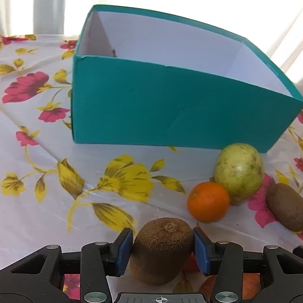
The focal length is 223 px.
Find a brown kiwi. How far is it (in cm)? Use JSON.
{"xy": [161, 250], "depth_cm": 12.3}
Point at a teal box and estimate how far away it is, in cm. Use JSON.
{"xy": [175, 110], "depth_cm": 22.0}
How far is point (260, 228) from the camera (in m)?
0.239
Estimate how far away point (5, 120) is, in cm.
20.2
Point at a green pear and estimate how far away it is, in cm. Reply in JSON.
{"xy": [239, 171], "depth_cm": 21.1}
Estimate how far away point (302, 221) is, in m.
0.226
